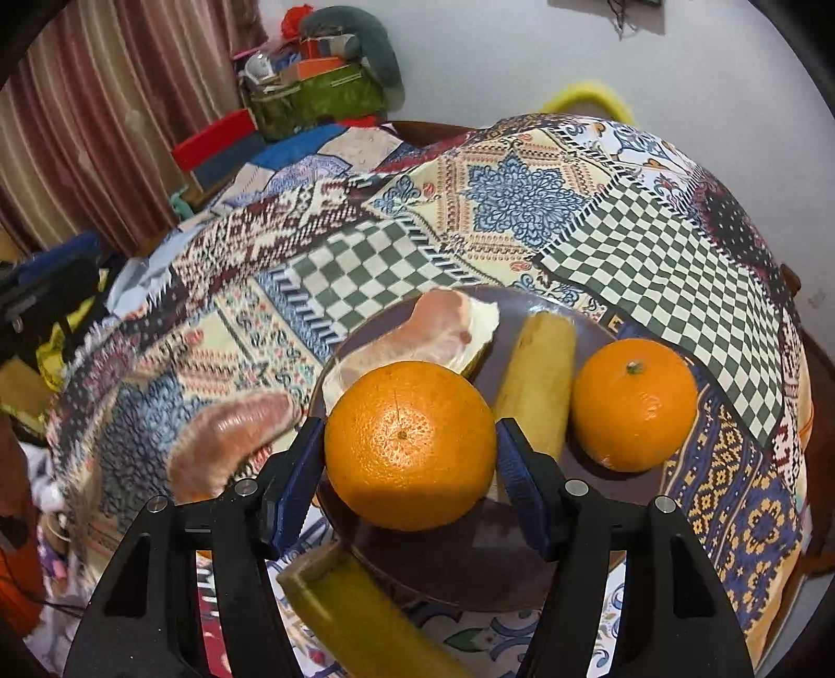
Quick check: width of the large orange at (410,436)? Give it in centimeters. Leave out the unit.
5.8
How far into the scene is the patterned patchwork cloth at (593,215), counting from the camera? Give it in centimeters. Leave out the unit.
26.0
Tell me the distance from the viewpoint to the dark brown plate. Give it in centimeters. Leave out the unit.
11.3
